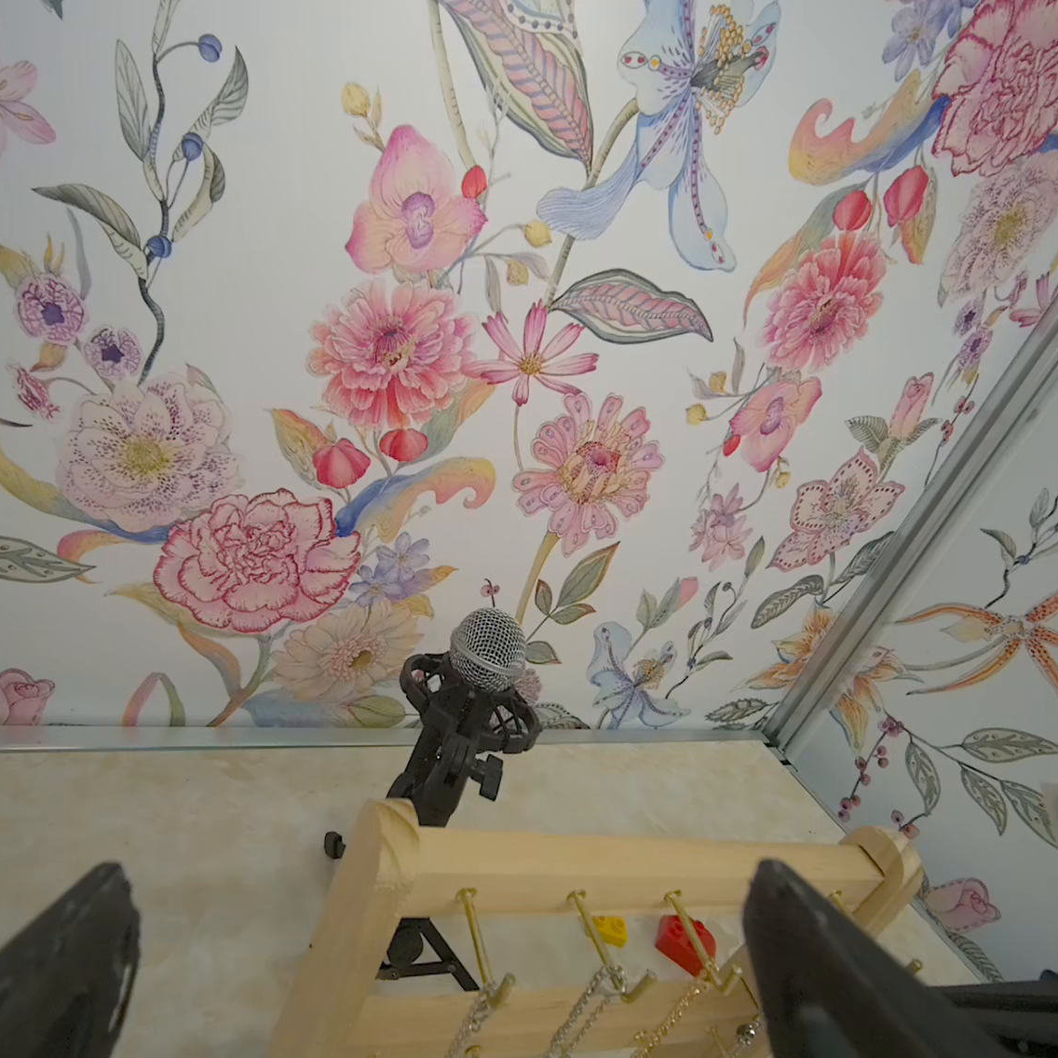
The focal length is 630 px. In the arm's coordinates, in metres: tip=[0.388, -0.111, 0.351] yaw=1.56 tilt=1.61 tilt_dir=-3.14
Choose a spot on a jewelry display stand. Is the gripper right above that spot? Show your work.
Jewelry display stand: pixel (416, 871)
Where the gripper would land: below the image
Error right in the image ≈ 0.015 m
Error up in the image ≈ 0.061 m
Image right, in the arm's axes = (cos(yaw), sin(yaw)) = (cos(1.56), sin(1.56)) = (0.011, 1.000)
Image up, in the arm's axes = (-sin(yaw), cos(yaw)) = (-1.000, 0.011)
Move = error right × image right + error up × image up = 0.015 × (0.011, 1.000) + 0.061 × (-1.000, 0.011) = (-0.061, 0.016) m
Goal = tip + move = (0.388, -0.111) + (-0.061, 0.016) = (0.327, -0.095) m
Length of the move = √((-0.061)² + 0.016²) = 0.063 m
Lined up (within 0.02 m)? 0.063 ≥ 0.02, so no
